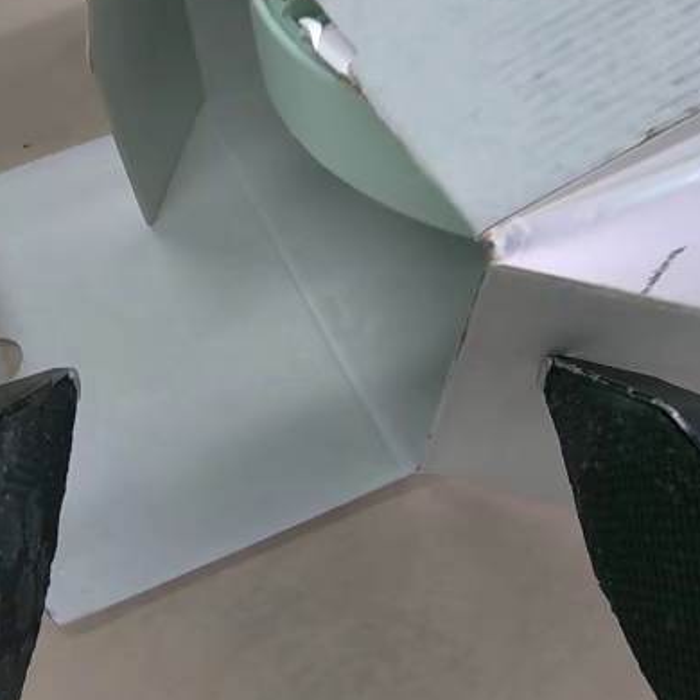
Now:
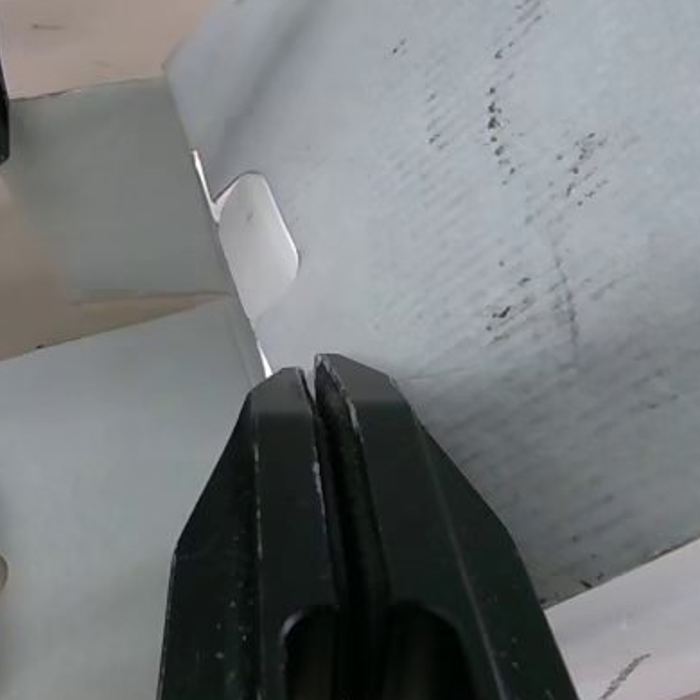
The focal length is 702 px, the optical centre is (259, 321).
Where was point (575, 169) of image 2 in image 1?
out of view
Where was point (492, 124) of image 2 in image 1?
out of view
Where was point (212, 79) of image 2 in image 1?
out of view
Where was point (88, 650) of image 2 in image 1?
[109, 408]
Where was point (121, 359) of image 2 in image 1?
[111, 166]
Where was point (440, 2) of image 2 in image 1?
out of view
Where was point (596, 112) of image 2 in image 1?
out of view
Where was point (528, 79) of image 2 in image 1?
out of view
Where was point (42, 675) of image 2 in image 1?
hidden
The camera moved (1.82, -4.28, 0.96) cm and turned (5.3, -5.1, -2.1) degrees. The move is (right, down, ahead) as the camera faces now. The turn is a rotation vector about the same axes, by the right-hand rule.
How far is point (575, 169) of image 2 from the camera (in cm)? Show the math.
Match in image 1: out of view, so can't triangulate
Estimated depth: about 9.4 cm
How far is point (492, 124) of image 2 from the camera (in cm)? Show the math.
Match in image 1: out of view, so can't triangulate
Estimated depth: about 10.4 cm
